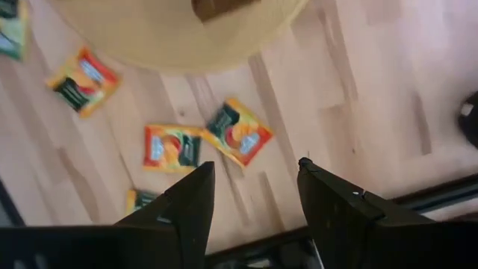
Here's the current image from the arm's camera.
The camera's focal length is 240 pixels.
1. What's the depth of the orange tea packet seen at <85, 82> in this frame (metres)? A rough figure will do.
About 0.31 m.
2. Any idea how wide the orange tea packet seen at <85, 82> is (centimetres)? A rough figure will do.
About 6 cm.
